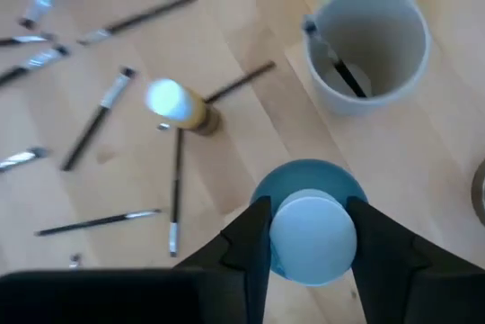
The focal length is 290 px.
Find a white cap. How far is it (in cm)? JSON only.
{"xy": [168, 102], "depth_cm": 21.1}
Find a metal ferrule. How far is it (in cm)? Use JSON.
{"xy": [119, 84], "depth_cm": 31.8}
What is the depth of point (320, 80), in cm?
19.4
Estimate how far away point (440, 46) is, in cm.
29.6
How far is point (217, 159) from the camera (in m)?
0.30
